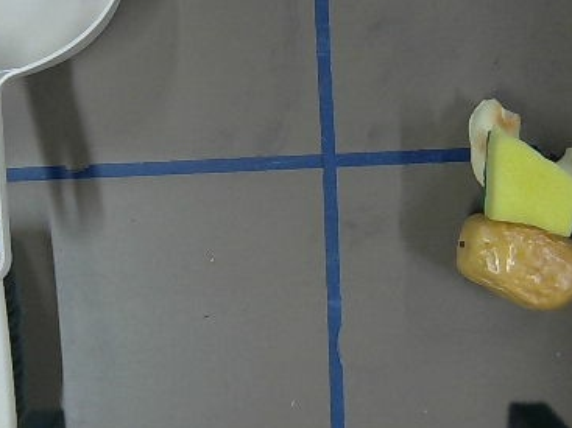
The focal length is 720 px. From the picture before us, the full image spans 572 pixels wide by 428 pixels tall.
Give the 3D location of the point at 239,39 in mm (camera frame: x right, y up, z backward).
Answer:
(-33, 125, -512)

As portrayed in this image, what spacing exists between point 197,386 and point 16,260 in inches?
6.28

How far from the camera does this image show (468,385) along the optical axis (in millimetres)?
548

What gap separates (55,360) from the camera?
20.51 inches

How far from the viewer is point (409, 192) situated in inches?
20.96

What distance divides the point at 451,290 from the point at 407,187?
0.081 metres

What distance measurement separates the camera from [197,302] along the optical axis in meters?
0.526

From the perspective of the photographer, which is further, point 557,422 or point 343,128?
point 343,128

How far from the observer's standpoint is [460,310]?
0.543 m

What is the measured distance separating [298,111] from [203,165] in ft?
0.259

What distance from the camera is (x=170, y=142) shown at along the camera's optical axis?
1.687 ft

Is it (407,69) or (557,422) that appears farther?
(407,69)

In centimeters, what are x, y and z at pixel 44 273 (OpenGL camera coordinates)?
(-17.4, -4.3, -51.5)

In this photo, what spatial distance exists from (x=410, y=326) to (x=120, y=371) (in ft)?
0.698

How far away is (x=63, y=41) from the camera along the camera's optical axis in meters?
0.494

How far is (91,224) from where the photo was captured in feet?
1.688

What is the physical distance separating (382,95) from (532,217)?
131mm

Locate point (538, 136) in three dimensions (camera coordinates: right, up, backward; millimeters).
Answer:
(182, 57, -537)

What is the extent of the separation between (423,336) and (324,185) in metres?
0.131

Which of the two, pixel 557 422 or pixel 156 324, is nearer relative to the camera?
pixel 557 422

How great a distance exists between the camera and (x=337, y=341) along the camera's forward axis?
0.537m
